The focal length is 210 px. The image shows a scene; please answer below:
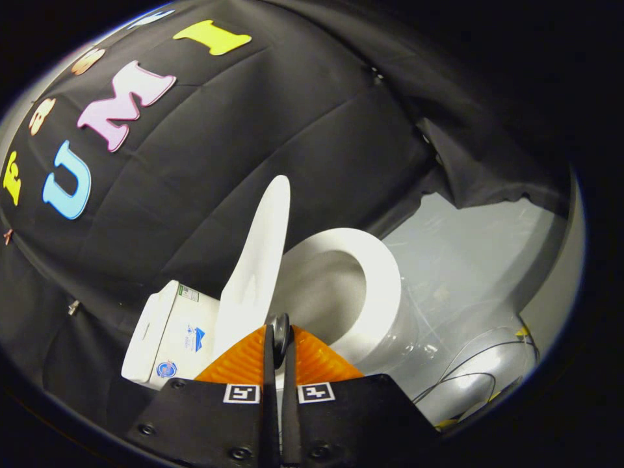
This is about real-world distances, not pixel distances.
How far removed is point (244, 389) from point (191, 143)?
2.343 feet

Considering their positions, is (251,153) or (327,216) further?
(327,216)

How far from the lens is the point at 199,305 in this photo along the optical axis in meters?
0.494

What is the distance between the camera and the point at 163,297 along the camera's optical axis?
47.0cm

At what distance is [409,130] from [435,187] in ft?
1.117

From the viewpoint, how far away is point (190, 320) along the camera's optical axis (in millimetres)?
434

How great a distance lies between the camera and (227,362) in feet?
0.276

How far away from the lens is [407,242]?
2.829 feet

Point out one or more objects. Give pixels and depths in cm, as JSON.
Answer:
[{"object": "white ceramic toilet tank", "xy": [169, 335], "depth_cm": 35.3}]

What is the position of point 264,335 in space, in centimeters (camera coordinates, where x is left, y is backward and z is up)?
(2.8, -11.9, -7.4)

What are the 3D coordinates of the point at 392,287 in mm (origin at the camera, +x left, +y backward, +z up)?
(-130, -313, -95)

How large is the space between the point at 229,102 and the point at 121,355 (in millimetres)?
1478

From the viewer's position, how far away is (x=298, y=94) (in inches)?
21.81

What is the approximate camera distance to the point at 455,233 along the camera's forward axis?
0.724 m

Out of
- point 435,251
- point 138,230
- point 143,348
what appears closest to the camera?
point 143,348

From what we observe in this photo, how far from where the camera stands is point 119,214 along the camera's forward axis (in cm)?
54.1

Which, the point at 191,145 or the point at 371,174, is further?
the point at 371,174

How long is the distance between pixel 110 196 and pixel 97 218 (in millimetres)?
128
